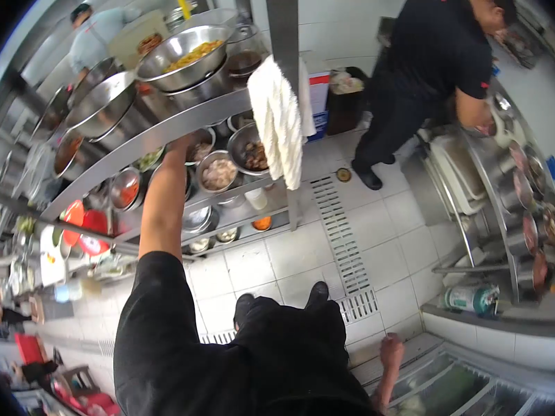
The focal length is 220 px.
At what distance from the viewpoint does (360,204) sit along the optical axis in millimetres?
1448

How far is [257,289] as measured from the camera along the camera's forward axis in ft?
4.504

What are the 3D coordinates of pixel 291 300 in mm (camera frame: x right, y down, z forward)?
(89, 611, 1335)

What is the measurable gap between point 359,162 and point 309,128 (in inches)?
43.84

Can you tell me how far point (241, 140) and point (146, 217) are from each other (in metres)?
0.369

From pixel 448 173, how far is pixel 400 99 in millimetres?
584

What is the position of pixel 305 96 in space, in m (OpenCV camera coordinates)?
(0.049, -0.202, 0.350)

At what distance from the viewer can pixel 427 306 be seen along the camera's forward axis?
111.1 centimetres

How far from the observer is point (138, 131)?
0.996 feet

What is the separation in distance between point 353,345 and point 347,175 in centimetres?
123.9

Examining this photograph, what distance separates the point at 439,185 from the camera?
1.043 meters

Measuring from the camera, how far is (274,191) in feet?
3.132

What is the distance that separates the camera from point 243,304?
4.273ft

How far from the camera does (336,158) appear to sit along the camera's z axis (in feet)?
5.206

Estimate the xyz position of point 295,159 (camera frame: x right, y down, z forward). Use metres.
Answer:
(0.036, -0.102, 0.444)

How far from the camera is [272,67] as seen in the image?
9.70 inches

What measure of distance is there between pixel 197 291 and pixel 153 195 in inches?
49.62
